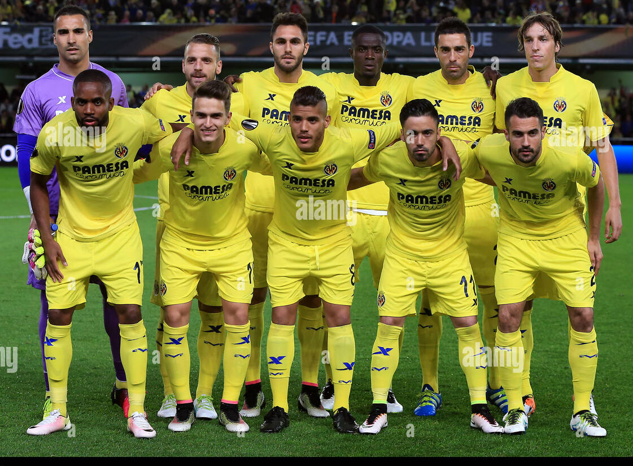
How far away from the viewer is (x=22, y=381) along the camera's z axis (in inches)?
229

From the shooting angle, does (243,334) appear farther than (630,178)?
No

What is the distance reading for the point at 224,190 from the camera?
4989 millimetres

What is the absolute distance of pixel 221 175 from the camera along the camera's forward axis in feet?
16.2

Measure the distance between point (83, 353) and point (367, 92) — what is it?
9.98 ft

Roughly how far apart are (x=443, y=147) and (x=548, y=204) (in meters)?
0.72

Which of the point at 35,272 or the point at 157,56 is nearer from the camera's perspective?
the point at 35,272

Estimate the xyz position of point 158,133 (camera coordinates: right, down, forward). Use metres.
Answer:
(-0.95, -0.60, 5.01)

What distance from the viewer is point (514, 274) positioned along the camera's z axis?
4903 mm

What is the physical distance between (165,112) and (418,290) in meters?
2.03

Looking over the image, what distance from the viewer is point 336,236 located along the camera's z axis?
5.13 meters

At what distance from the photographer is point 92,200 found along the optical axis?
4.86m

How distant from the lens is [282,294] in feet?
16.5

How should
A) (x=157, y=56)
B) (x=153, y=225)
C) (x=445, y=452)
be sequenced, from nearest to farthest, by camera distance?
(x=445, y=452)
(x=153, y=225)
(x=157, y=56)

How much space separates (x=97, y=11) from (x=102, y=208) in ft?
79.2

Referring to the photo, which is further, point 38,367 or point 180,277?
point 38,367

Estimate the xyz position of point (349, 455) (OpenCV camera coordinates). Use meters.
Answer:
(0.17, 1.17, 4.37)

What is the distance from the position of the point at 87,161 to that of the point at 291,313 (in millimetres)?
1493

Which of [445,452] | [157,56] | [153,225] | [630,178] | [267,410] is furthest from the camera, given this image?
[157,56]

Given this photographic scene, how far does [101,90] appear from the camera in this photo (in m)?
4.69

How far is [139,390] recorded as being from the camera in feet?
15.9

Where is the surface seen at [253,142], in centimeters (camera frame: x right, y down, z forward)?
(-38, -55, 505)
